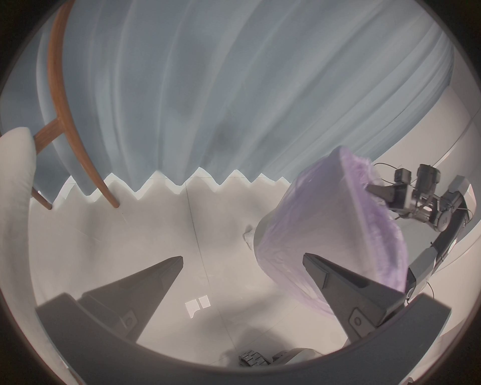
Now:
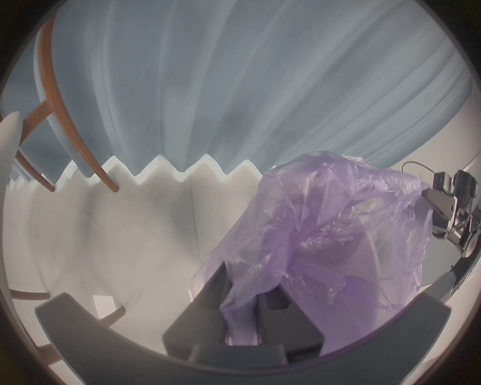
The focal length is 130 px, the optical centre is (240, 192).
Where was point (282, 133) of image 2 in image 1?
[267, 144]
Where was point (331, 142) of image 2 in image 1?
[310, 149]
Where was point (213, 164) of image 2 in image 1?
[206, 176]
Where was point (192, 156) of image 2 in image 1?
[189, 170]
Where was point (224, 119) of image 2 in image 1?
[216, 136]
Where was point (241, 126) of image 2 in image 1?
[232, 142]
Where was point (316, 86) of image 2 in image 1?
[295, 102]
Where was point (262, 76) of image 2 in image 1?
[249, 98]
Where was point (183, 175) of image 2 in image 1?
[180, 188]
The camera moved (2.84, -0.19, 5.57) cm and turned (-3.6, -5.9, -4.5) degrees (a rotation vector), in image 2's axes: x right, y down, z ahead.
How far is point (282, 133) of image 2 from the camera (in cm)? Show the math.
In image 1: (267, 144)
Lens distortion: too large to triangulate
Estimated depth ≈ 49.1 cm
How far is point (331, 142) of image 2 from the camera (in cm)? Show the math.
In image 1: (310, 149)
Lens distortion: too large to triangulate
Estimated depth ≈ 51.8 cm
